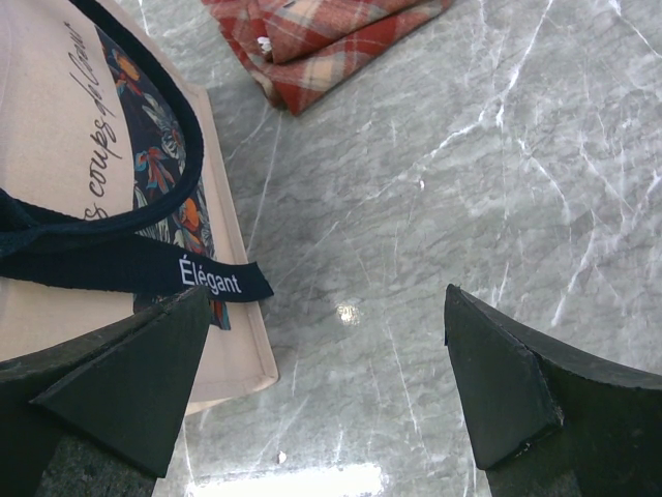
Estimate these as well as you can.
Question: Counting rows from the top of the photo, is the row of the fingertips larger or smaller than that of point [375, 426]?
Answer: smaller

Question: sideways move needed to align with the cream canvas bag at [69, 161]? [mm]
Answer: 141 mm left

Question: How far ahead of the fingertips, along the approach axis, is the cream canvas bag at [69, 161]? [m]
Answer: 0.093 m

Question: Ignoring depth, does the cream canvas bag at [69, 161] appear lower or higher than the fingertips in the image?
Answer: higher

